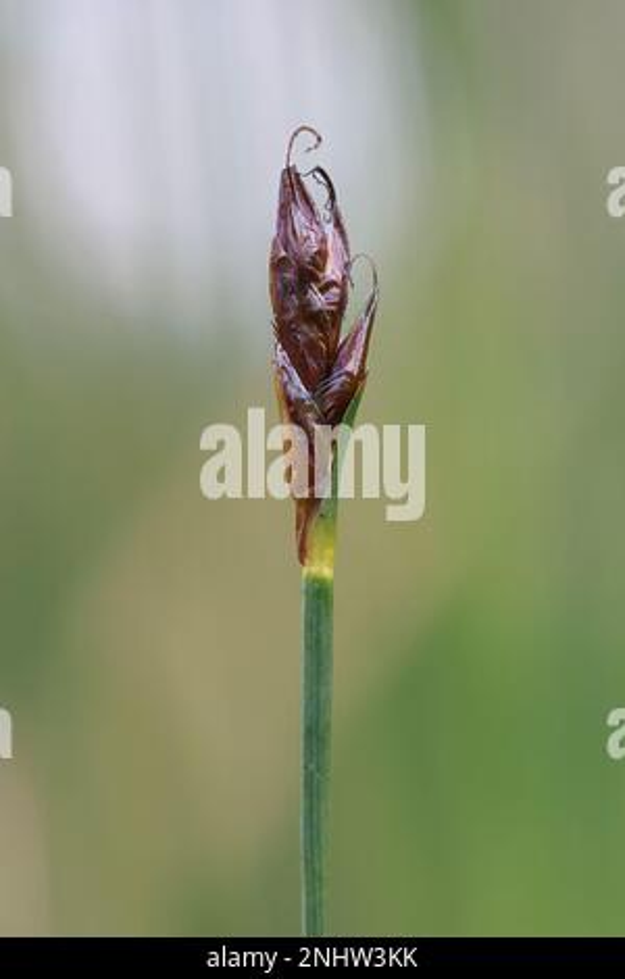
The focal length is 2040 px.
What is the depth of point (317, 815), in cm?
7.1
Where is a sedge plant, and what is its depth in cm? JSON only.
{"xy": [313, 407], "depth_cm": 7.0}
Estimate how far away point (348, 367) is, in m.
0.071
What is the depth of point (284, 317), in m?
0.071
